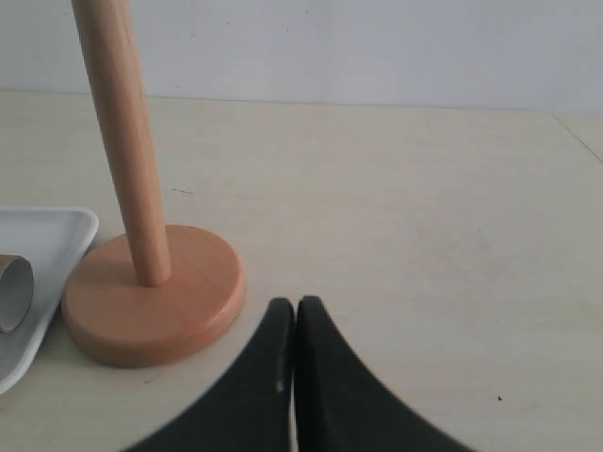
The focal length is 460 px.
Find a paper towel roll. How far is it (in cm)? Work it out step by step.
Position in the image: (15, 267)
Edge pixels: (16, 256), (16, 327)
Span in pixels = 327 - 256 = 71 px
True span ≈ 5.0 cm
Depth = focal length × true span / span in pixels = 460 × 5.0 / 71 = 32.4 cm
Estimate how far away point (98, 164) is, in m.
0.51
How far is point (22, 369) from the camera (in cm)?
29.4
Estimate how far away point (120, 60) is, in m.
0.24
